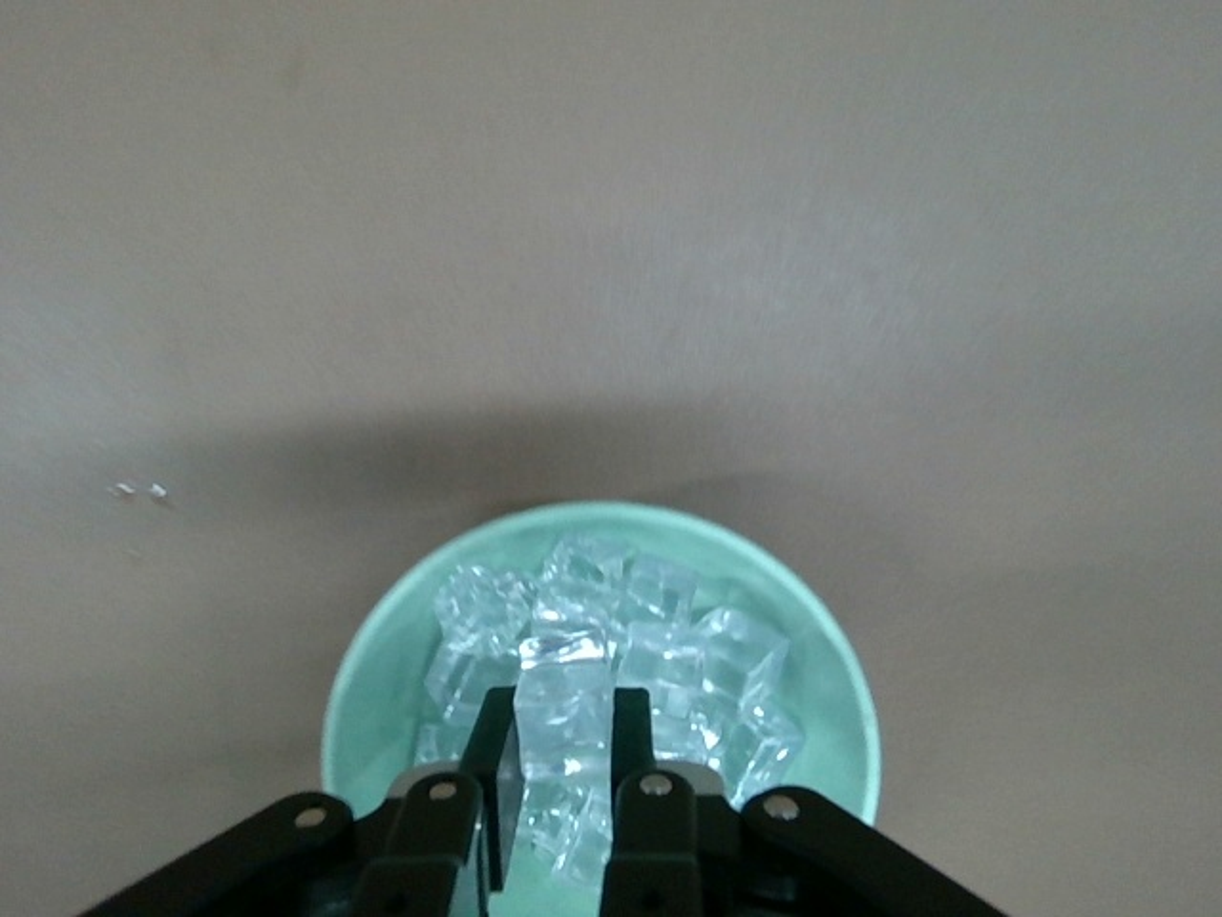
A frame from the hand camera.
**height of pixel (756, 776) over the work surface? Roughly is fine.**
1 in

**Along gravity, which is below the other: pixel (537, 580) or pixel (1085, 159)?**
Pixel (1085, 159)

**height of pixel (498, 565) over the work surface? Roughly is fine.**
1 in

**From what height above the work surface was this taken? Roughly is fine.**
9 in

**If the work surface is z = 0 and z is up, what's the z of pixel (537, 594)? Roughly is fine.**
1 in

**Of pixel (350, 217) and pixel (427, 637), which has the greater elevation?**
Pixel (427, 637)

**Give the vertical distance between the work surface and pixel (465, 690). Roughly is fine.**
1 in

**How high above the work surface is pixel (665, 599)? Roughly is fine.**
1 in

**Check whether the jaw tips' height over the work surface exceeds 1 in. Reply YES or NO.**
YES

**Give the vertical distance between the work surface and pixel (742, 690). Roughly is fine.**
1 in

